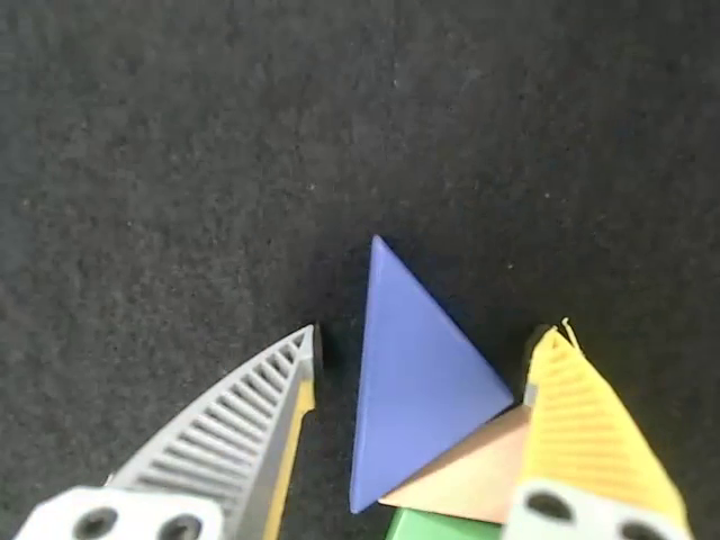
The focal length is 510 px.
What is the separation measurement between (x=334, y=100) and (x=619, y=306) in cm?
7.5

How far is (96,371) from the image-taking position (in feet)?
0.374

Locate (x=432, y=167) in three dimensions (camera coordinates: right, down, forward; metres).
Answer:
(0.017, -0.019, 0.101)

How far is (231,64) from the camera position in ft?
0.312

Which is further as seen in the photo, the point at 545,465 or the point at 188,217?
the point at 188,217

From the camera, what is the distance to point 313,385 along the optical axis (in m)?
0.108

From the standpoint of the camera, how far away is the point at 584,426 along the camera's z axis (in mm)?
90

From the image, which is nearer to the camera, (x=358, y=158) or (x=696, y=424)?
(x=358, y=158)

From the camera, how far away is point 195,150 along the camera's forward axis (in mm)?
101

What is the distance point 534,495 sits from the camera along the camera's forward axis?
0.241 ft

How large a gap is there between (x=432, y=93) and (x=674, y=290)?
2.64 inches

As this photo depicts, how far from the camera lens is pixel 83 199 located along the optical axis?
10.3 centimetres

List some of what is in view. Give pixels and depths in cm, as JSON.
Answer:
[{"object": "purple triangle", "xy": [411, 384], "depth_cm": 11.2}, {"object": "black tabletop", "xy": [170, 135], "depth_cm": 10.0}, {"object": "tan triangle", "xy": [461, 478], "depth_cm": 11.8}]

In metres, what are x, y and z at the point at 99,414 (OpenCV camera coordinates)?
(-0.057, 0.034, 0.117)

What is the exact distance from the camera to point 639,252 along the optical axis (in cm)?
10.7

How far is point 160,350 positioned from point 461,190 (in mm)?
73
